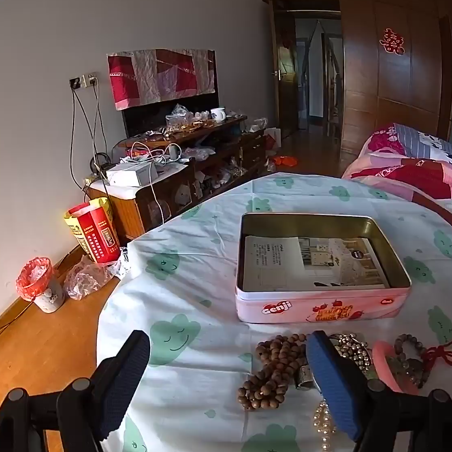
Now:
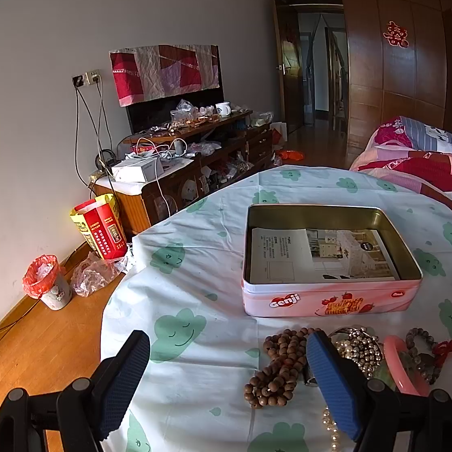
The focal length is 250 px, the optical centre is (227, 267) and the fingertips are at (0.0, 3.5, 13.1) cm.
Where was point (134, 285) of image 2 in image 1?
[129, 291]
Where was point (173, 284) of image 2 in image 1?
[168, 290]
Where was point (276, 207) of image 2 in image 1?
[269, 215]
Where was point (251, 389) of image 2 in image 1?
[244, 392]
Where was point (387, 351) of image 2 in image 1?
[376, 356]
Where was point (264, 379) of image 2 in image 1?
[257, 383]
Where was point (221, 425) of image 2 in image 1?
[216, 426]
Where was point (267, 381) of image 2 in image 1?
[259, 385]
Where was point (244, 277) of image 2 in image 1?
[237, 284]
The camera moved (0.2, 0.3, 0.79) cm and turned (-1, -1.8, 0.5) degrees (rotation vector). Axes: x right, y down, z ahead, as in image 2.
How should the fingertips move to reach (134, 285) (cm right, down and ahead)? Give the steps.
Same point in image 1: (129, 291)
Lens distortion: small
With the camera's turn undone = (129, 291) rotated by (1, 1.8, -0.5) degrees = (138, 287)
Shift in x = 138 − 134 = 4 px, too small to triangulate
Depth by eye ≈ 28.4 cm
Right of the camera ≈ -11.1 cm
Down from the camera ≈ 2.2 cm
From the fingertips = (right, down, depth) − fingertips = (-11.1, 2.2, 28.4) − (0.0, 3.5, 13.1) = (-11.1, -1.3, 15.3) cm
Between the fingers? no
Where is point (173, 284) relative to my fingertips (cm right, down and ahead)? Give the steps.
Same point in image 1: (168, 290)
Lens distortion: small
With the camera's turn undone = (168, 290) rotated by (1, 1.8, -0.5) degrees = (176, 286)
Shift in x = 176 − 173 = 3 px, too small to triangulate
Depth by eye ≈ 27.2 cm
Right of the camera = (x − centre x) × depth / focal length = (173 − 227) × 27.2 / 250 = -5.9 cm
Down from the camera = (y − centre y) × depth / focal length = (284 − 267) × 27.2 / 250 = 1.8 cm
From the fingertips = (right, down, depth) − fingertips = (-5.9, 1.8, 27.2) − (0.0, 3.5, 13.1) = (-5.9, -1.7, 14.1) cm
Between the fingers? no
